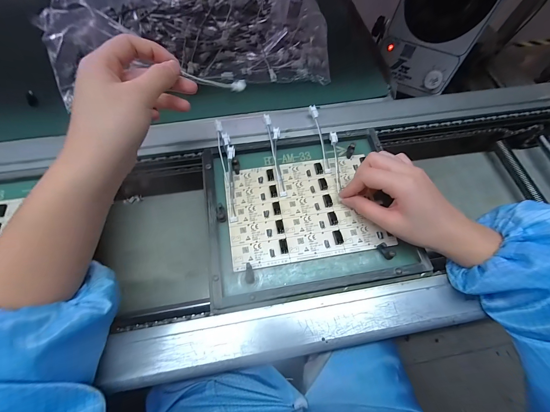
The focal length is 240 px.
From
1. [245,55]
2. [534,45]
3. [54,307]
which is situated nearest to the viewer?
[54,307]

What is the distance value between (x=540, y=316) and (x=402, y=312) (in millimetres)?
109

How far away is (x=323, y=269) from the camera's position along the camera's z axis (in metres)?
0.271

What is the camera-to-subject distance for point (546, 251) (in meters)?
0.187

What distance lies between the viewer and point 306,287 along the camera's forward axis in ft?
0.836

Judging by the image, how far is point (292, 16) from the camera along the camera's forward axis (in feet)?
1.289

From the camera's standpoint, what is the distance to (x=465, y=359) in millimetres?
848

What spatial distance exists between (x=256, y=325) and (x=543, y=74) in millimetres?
1792

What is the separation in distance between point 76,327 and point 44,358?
0.068ft

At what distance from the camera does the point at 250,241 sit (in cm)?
28.3

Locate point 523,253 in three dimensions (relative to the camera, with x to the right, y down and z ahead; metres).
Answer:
(0.207, 0.039, 0.200)

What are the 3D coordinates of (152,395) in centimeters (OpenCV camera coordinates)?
(-20.8, 32.3, 40.7)

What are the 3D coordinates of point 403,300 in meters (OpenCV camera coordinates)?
(0.134, 0.099, 0.249)

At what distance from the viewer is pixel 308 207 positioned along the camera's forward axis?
0.301 metres

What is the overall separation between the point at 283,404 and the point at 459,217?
36.9 cm

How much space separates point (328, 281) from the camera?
10.15 inches

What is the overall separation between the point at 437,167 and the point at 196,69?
1.468ft

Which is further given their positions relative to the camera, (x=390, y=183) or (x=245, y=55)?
(x=245, y=55)

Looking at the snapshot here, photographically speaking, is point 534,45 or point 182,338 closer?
point 182,338

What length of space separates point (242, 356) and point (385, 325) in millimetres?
144

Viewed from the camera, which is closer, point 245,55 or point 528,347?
point 528,347

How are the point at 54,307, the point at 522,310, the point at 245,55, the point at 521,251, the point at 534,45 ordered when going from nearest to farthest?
the point at 54,307
the point at 521,251
the point at 522,310
the point at 245,55
the point at 534,45

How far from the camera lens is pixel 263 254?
27.7cm
